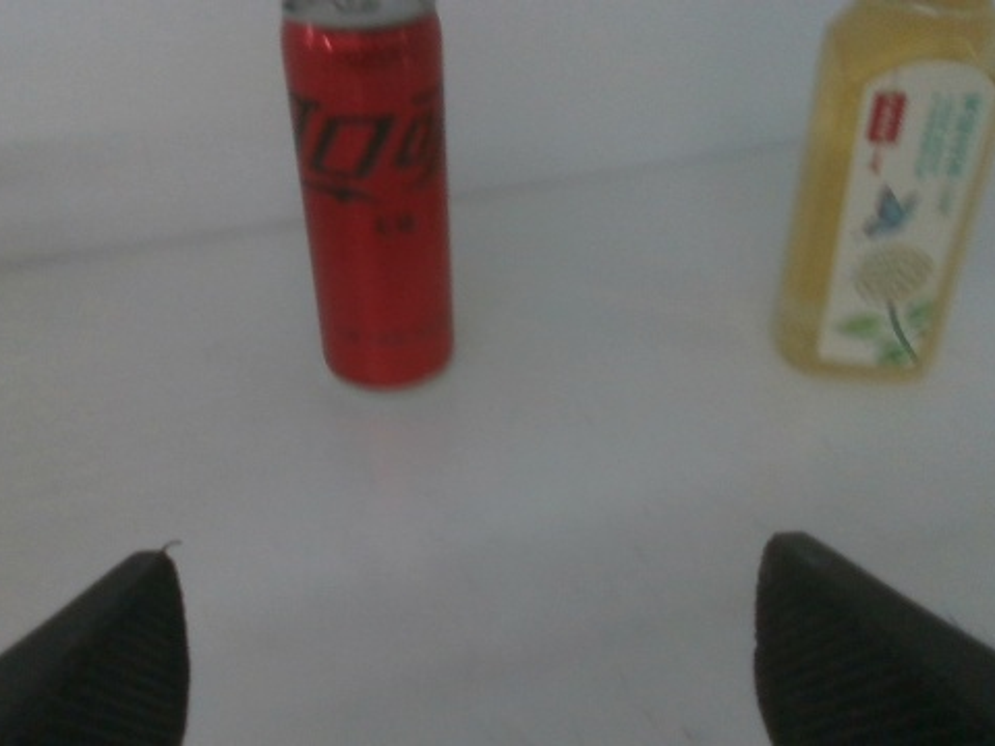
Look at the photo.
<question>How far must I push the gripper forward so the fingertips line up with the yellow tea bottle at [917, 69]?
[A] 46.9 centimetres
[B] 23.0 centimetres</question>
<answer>B</answer>
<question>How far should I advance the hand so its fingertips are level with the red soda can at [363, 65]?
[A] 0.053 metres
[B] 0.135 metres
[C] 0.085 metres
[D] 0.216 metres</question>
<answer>D</answer>
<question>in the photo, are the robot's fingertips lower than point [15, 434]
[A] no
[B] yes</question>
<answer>B</answer>
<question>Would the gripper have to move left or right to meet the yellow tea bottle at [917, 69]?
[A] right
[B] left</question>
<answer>A</answer>
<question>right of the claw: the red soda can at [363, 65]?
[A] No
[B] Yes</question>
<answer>A</answer>
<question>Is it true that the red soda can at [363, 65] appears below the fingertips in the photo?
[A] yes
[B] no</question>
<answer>B</answer>
